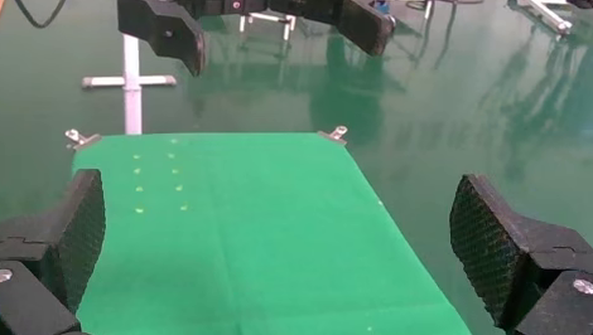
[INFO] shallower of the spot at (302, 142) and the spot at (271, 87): The spot at (302, 142).
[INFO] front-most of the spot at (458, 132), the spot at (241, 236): The spot at (241, 236).
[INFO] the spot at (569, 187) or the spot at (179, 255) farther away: The spot at (569, 187).
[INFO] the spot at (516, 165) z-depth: 259 cm.
